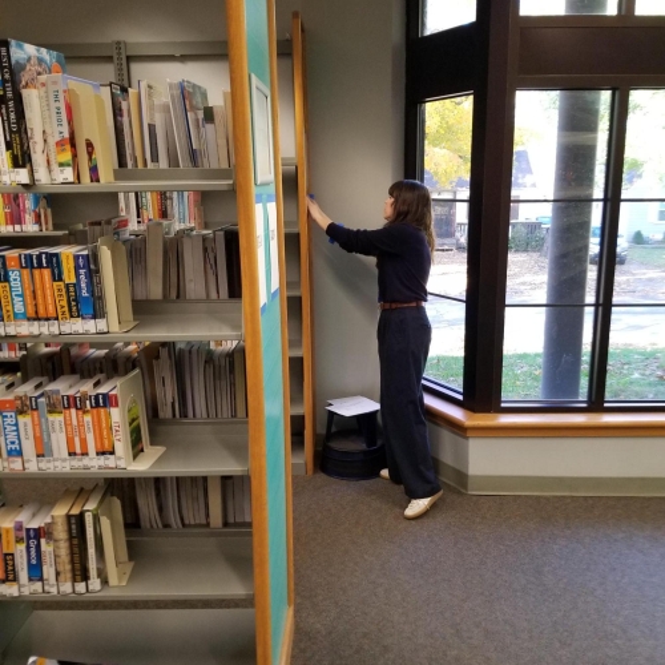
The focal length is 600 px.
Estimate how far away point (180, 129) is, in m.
1.79
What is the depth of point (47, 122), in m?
1.54
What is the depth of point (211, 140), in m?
1.83
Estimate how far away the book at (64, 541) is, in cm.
173.9
